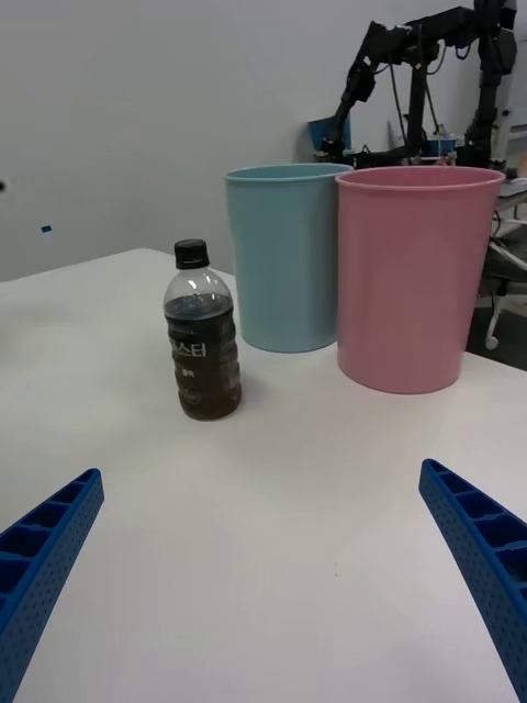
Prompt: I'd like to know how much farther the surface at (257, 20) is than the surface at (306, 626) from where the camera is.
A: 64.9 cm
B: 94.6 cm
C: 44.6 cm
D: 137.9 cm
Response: D: 137.9 cm

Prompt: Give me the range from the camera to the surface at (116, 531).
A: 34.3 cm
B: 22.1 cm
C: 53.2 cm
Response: A: 34.3 cm

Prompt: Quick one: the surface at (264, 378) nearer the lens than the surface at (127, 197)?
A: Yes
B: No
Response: A: Yes

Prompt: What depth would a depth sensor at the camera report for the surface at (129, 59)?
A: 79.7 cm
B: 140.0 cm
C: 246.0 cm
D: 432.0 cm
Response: B: 140.0 cm

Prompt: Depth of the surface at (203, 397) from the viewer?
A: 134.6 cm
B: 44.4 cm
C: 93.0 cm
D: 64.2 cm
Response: B: 44.4 cm

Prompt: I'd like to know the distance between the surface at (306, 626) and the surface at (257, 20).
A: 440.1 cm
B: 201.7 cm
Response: B: 201.7 cm

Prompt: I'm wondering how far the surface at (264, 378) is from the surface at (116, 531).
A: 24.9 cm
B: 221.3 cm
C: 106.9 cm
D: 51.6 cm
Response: A: 24.9 cm

